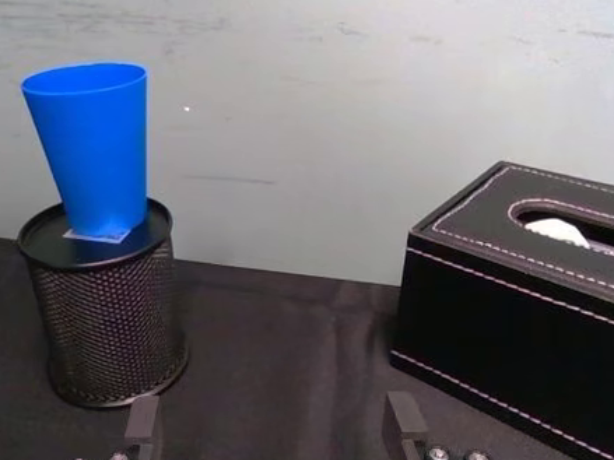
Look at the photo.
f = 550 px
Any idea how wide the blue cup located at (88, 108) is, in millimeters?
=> About 49 millimeters.
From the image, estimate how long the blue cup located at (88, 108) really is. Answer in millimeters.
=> About 94 millimeters.
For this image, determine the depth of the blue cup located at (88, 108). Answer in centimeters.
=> About 25.5 centimeters.
